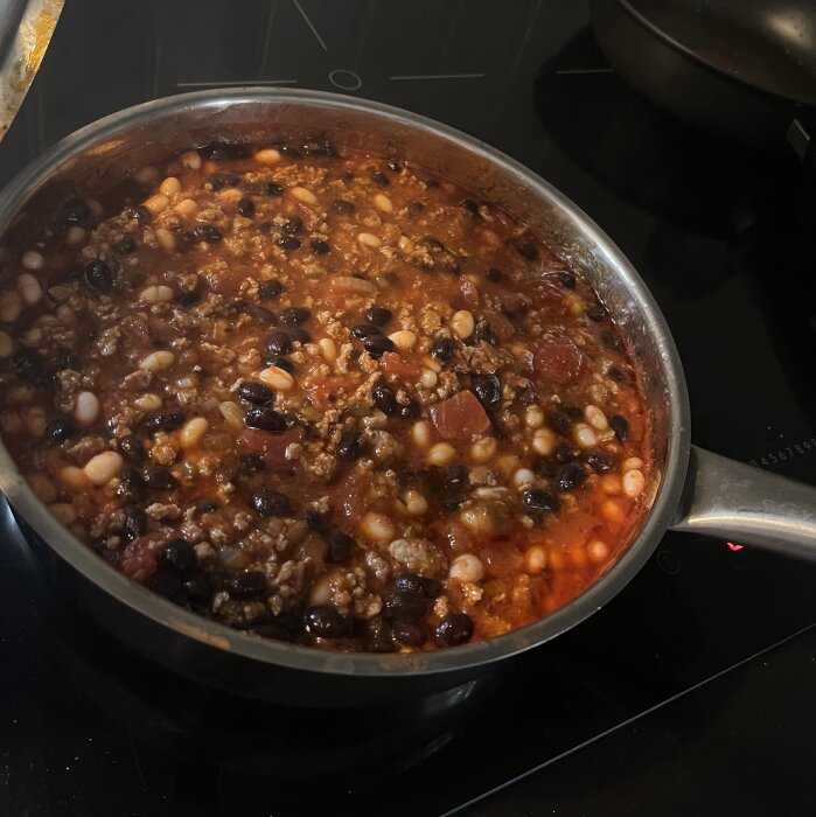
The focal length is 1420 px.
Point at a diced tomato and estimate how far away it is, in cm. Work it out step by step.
Pixel: (269, 445)
Edges: (236, 441), (299, 441)
Apparent size = 299 - 236 = 63 px
Real size ≈ 2.2 cm
Depth = focal length · real size / apparent size = 1420 · 2.2 / 63 = 49.6 cm
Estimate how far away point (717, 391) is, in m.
0.59
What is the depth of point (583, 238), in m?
0.57
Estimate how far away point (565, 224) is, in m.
0.58
